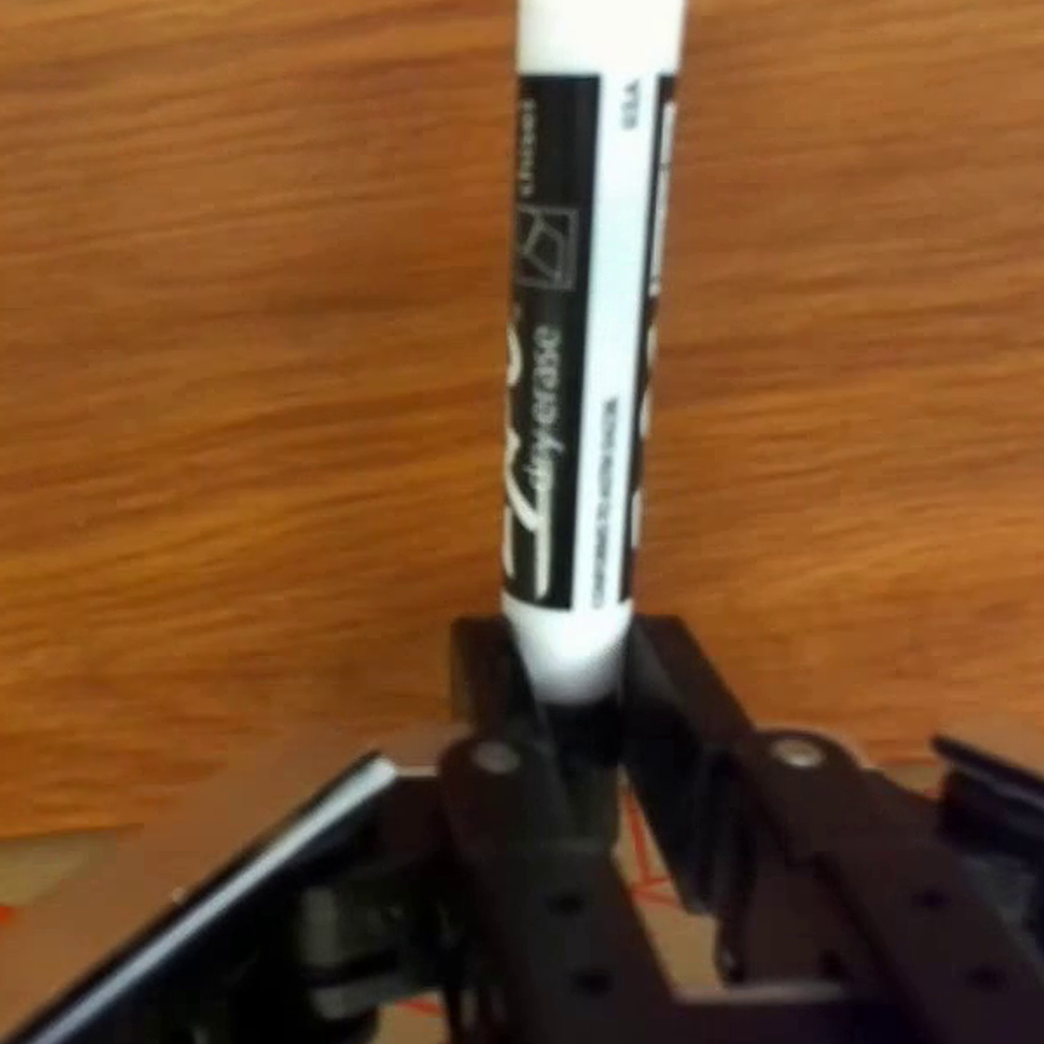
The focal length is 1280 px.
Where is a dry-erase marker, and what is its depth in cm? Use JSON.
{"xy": [590, 324], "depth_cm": 13.7}
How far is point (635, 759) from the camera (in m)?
0.155
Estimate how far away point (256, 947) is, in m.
0.100
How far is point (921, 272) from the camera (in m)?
0.221
